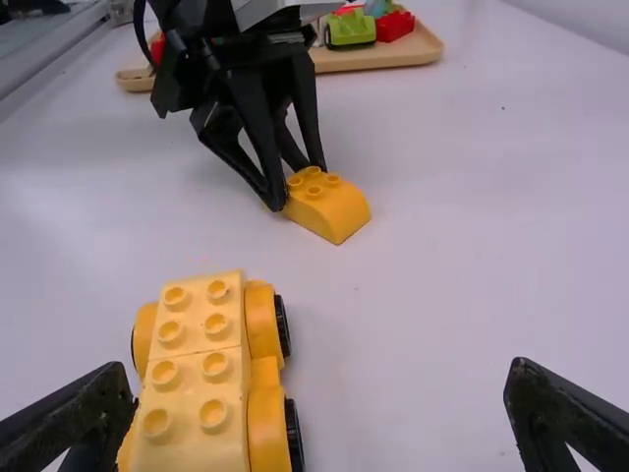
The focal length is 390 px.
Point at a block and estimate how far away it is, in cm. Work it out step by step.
Pixel: (326, 204)
Edges: (287, 183), (364, 224)
Size in the image = √((364 - 287)² + (224 - 183)²) = 87 px
Actual size ≈ 5.2 cm
Depth = focal length · actual size / size in the image = 390 · 5.2 / 87 = 23.3 cm
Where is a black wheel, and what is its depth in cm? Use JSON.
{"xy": [293, 432], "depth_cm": 12.0}
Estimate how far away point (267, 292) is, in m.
0.16
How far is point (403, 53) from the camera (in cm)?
42.7
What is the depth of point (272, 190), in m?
0.23
